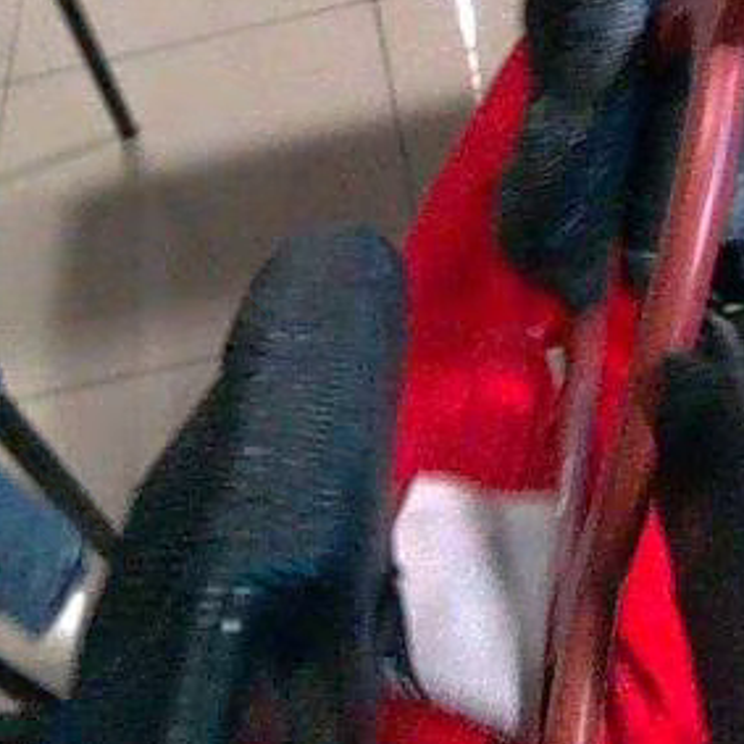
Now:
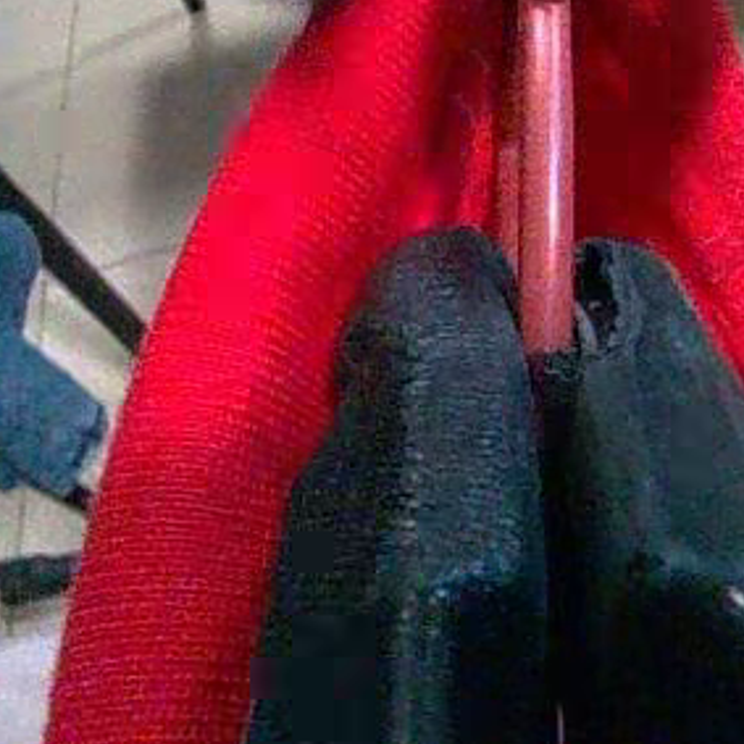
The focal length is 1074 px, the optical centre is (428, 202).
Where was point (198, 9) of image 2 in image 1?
[131, 134]
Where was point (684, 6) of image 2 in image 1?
moved
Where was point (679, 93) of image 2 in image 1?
moved
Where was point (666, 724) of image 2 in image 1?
on the gripper
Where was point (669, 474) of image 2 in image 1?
on the gripper
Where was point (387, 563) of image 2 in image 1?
on the gripper
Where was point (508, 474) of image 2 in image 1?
on the gripper
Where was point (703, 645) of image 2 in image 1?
on the gripper
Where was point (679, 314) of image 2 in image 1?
on the gripper
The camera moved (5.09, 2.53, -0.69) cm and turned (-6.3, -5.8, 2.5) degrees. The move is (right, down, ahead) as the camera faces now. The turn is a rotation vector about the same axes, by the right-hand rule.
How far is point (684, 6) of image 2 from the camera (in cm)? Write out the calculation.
In image 1: it moved, so can't triangulate
Estimated depth ≈ 14.0 cm
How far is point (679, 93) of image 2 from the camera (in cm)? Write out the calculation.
In image 1: it moved, so can't triangulate
Estimated depth ≈ 14.2 cm
